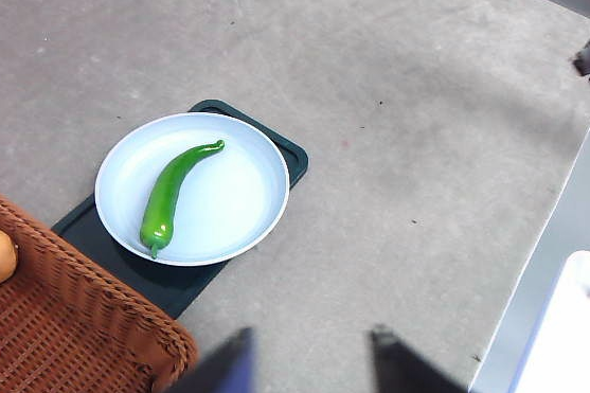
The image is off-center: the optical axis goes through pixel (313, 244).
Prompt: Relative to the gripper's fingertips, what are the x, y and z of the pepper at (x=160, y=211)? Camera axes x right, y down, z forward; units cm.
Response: (-15.4, -6.0, 35.4)

